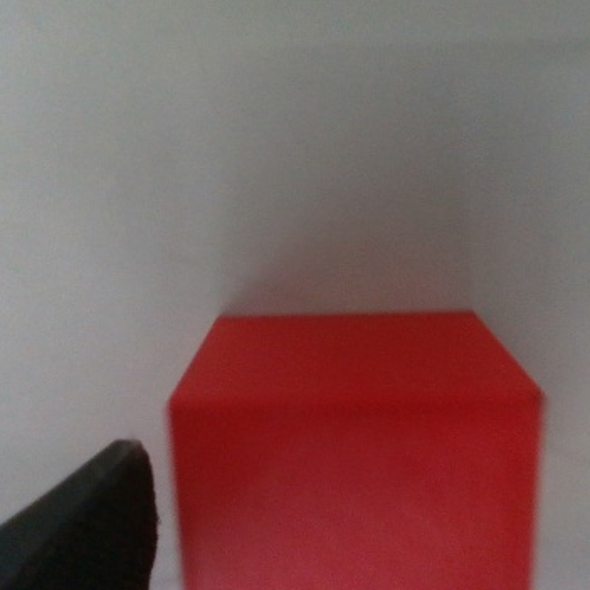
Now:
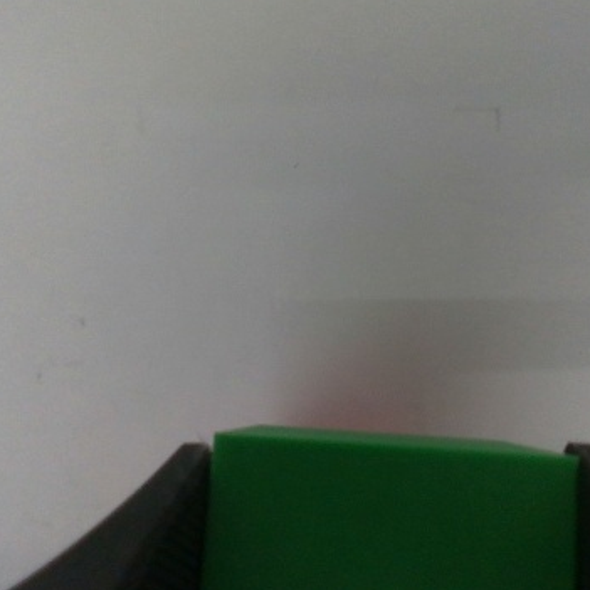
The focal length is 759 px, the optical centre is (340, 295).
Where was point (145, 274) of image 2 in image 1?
[11, 44]
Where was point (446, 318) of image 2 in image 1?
[488, 88]
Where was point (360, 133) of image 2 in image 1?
out of view
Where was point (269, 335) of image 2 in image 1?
[220, 131]
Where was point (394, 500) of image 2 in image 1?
moved
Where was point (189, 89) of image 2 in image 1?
out of view
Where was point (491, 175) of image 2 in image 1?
out of view
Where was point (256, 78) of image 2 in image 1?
out of view
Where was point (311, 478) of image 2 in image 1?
moved
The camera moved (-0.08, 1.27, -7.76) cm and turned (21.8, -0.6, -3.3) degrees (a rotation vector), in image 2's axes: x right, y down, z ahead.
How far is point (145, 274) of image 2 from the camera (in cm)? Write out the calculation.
Match in image 1: (11, 44)
Lens distortion: small
Without the rotation = (11, 44) rotated by (-21.8, 0.6, 3.3) degrees = (44, 325)
Disparity in x = 44 − 145 = -101 px
Pixels from centre = 44 − 340 = -296 px
Depth = (focal length × move right − pixels from centre × move ahead) ÷ disparity = (759 × (-0.08) − (-296) × (-7.76)) ÷ (-101) = (-60.72 − 2296.96) ÷ (-101) = -2357.68 ÷ (-101) = 23.3 cm
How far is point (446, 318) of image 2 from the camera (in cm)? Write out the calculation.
Match in image 1: (488, 88)
Lens distortion: small
Without the rotation = (488, 88) rotated by (-21.8, 0.6, 3.3) degrees = (495, 391)
Disparity in y = 391 − 318 = 73 px
Pixels from centre = 391 − 295 = 96 px
Depth = (focal length × move down − pixels from centre × move ahead) ÷ disparity = (759 × 1.27 − 96 × (-7.76)) ÷ 73 = (963.93 − (-744.96)) ÷ 73 = 1708.89 ÷ 73 = 23.4 cm
